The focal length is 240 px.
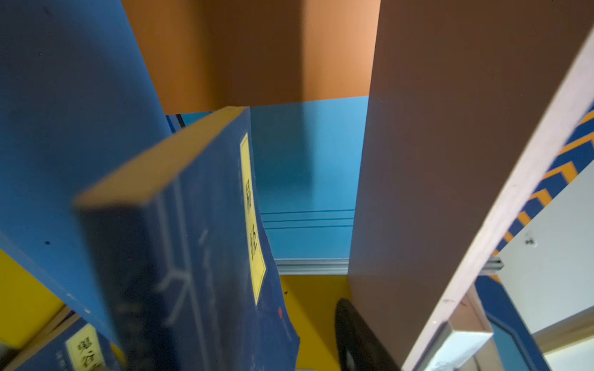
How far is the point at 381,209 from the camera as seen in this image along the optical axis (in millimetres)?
263

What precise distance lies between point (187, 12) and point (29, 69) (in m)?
0.27

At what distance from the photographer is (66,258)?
162mm

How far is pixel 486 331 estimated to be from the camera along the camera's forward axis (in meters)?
0.17

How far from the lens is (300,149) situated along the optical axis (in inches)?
21.09

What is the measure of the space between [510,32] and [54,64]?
263 mm

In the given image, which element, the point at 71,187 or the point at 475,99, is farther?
the point at 71,187

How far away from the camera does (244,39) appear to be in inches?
14.75

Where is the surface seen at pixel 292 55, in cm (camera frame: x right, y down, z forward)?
(-0.8, -20.3, 39.5)

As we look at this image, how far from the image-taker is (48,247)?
5.91 inches

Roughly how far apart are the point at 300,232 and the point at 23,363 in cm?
60.7

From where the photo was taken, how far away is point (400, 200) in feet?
0.69

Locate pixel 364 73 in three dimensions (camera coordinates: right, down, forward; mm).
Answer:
(114, -182, 420)

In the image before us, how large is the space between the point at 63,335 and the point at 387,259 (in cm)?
36.4

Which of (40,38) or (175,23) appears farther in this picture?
(175,23)

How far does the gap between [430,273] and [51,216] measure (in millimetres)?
259

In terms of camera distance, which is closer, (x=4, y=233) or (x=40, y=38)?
(x=4, y=233)

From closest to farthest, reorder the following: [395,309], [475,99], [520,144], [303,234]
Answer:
[520,144], [475,99], [395,309], [303,234]

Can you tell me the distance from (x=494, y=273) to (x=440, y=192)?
935 millimetres

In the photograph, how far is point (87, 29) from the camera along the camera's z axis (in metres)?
0.18

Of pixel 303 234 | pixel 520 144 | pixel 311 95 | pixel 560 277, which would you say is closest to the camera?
pixel 520 144

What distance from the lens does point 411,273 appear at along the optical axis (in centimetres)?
19.9

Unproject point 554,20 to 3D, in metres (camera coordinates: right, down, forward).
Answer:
(0.080, -0.048, 0.081)
